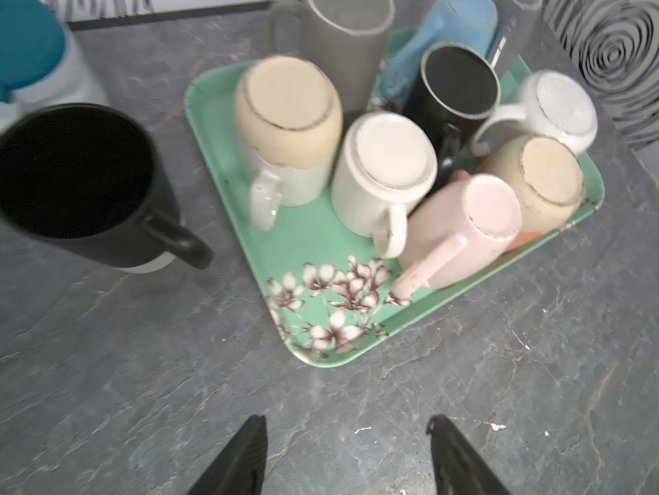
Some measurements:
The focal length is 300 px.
From the camera's angle, does the dark mug near (459, 82) head right if it's pushed at the beige mug near (289, 106)?
(A) no (B) yes
Answer: (A)
Suppose an object were set at the exact midpoint of the beige mug near (289, 106) and the dark mug near (459, 82). Would it show up left of the beige mug near (289, 106) in the image?
(A) yes (B) no
Answer: (B)
